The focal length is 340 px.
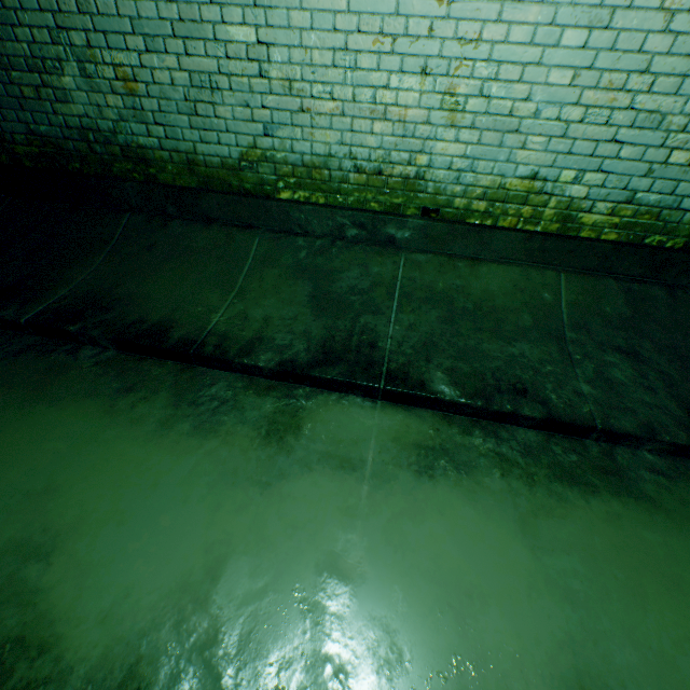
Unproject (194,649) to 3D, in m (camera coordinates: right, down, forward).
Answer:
(-0.52, 1.06, 1.20)

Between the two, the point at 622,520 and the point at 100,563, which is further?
the point at 622,520

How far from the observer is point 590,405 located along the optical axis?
82.0 inches

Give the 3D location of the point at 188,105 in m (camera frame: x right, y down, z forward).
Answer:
(-1.23, -1.88, 2.71)

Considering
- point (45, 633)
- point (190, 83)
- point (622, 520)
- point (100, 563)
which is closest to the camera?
point (45, 633)

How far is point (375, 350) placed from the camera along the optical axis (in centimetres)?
235

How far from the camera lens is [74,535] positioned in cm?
146

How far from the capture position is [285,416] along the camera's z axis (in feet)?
6.68

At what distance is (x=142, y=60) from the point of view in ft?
8.48

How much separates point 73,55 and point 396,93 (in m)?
2.50

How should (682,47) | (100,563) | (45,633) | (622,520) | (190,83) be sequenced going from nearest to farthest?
(45,633) → (100,563) → (622,520) → (682,47) → (190,83)

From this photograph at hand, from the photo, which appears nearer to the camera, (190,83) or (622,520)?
(622,520)

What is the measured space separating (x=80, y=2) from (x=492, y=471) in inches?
162

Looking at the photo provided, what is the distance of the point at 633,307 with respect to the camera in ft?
8.52

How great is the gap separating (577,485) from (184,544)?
1927mm

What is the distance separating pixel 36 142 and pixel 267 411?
3413 millimetres

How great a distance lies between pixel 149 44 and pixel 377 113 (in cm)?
174

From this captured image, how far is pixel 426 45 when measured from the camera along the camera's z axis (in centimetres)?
223

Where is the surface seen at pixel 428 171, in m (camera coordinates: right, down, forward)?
(0.65, -1.34, 2.67)

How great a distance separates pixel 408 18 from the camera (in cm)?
217

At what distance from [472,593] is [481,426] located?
91 cm

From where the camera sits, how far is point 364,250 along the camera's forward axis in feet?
9.48

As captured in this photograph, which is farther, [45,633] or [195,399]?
[195,399]
